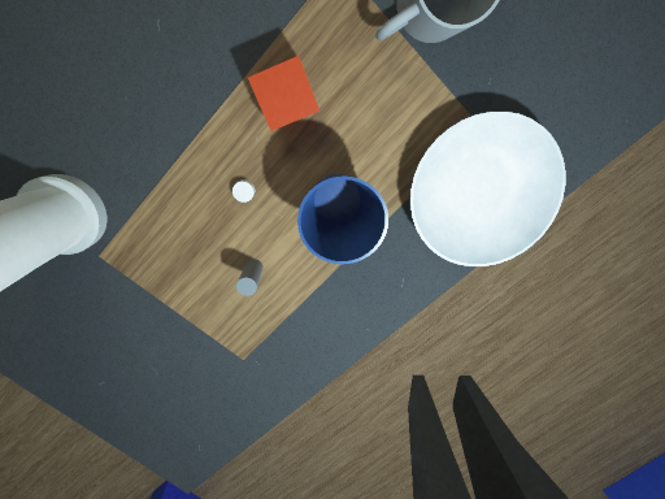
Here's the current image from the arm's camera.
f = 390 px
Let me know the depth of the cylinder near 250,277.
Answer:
I'd say 42.8 centimetres.
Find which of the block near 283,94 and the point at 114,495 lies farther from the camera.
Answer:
The farther one is the point at 114,495.
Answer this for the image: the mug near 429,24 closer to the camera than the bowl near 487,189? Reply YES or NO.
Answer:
YES
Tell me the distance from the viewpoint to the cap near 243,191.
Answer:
Depth: 43.8 centimetres.
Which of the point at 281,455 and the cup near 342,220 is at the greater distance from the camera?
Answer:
It's the point at 281,455.
